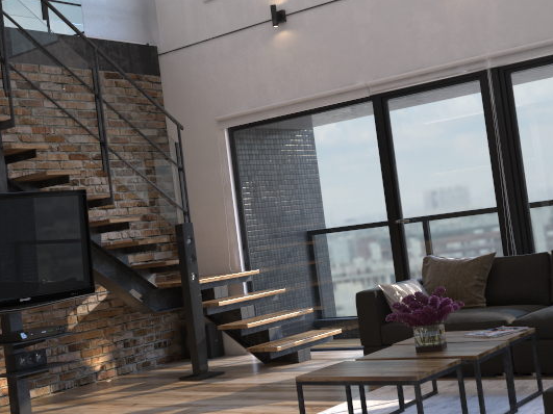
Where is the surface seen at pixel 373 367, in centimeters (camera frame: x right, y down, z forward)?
(45, 74, 426)

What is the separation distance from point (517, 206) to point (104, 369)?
3.65m

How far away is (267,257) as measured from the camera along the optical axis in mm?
8182

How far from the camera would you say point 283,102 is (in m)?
7.85

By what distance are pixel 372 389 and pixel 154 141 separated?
8.89 ft

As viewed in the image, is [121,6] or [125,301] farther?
[121,6]

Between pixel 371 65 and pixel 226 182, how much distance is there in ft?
5.92

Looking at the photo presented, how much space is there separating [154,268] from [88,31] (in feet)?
7.10

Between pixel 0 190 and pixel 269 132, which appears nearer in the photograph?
pixel 0 190

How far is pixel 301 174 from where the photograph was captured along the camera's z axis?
791 centimetres

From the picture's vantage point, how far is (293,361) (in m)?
7.42

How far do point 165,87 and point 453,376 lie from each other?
167 inches

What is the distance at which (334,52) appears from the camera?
757 cm

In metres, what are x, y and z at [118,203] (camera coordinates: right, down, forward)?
(-1.39, -0.03, 8.16)

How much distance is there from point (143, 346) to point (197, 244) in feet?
3.48

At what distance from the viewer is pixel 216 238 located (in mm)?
8446

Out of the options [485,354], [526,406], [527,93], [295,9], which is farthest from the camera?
[295,9]

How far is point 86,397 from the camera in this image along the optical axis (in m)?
6.91

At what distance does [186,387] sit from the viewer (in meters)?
6.79

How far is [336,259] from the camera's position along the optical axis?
774 centimetres

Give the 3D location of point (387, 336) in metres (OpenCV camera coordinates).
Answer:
(0.72, 0.84, 5.97)

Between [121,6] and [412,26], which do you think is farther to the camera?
[121,6]

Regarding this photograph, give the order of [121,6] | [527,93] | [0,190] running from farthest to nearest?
[121,6]
[527,93]
[0,190]
